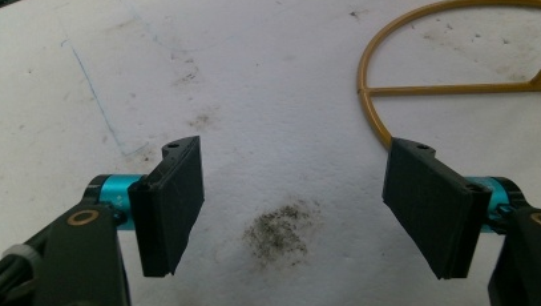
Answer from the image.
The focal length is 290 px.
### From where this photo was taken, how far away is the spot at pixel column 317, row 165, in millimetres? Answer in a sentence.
The z-distance from the camera to the spot at pixel column 317, row 165 is 133 millimetres.

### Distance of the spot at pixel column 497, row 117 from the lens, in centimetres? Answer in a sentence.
In camera coordinates, the spot at pixel column 497, row 117 has a depth of 13.5 centimetres.

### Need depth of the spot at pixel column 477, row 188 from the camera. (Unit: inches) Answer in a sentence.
The camera sees the spot at pixel column 477, row 188 at a depth of 2.7 inches.

